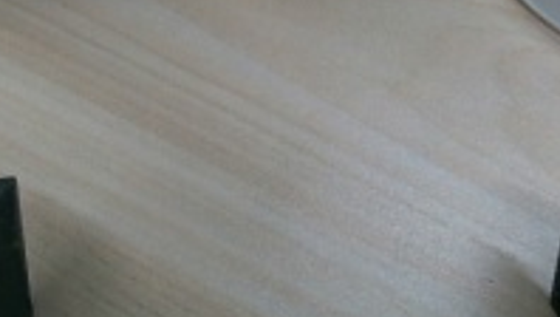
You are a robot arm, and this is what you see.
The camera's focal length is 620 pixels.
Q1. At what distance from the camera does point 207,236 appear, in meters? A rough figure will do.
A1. approximately 0.11 meters

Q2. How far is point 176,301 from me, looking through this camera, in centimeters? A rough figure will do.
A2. approximately 10 centimeters

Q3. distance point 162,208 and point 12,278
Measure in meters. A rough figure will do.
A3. approximately 0.03 meters

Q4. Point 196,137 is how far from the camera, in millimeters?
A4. approximately 114 millimeters

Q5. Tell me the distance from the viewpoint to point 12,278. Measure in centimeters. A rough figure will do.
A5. approximately 8 centimeters

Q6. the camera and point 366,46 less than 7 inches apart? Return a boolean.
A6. true

